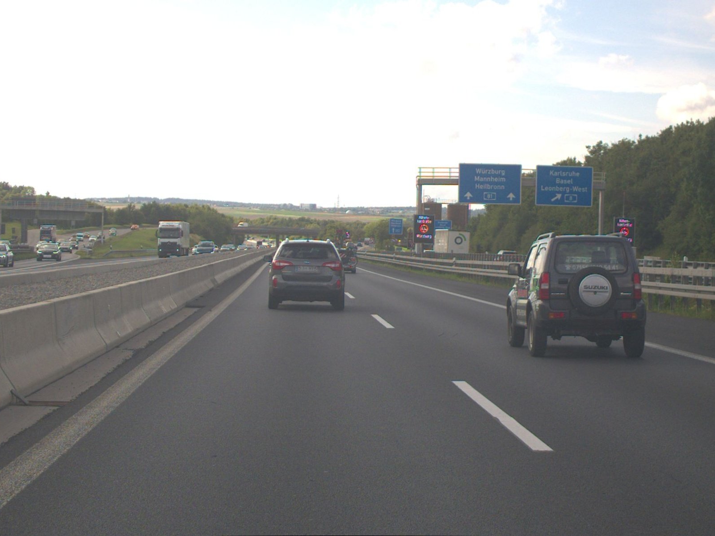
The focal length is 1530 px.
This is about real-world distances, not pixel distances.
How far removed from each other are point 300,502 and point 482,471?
67.8 inches

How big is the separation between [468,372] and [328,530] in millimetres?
10941

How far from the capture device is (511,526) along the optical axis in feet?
28.0

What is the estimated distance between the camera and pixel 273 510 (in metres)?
8.93

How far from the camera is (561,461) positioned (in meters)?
11.2

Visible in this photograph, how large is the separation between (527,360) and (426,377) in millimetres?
3208

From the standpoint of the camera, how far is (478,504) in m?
9.21

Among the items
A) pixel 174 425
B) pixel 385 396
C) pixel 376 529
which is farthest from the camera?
pixel 385 396

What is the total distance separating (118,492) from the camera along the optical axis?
31.3 ft

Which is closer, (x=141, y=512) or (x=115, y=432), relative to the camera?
(x=141, y=512)

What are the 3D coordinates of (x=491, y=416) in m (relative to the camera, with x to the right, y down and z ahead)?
(1.22, 1.34, 14.01)

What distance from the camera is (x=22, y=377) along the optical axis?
49.0 feet

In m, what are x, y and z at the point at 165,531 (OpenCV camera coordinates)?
(-1.03, 1.41, 8.20)

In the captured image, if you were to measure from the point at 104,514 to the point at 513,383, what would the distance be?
941 centimetres

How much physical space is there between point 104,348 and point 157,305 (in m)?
8.90

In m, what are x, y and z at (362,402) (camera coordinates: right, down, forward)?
(0.05, 1.30, 14.82)

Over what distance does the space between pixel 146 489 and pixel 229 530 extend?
149 centimetres

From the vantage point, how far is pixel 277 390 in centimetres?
1623

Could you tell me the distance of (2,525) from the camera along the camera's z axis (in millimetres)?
8468

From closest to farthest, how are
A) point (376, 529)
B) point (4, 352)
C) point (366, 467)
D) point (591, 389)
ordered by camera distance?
1. point (376, 529)
2. point (366, 467)
3. point (4, 352)
4. point (591, 389)

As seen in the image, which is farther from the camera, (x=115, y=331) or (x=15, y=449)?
(x=115, y=331)

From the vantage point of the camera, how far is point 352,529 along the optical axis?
8431mm

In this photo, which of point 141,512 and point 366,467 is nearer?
point 141,512
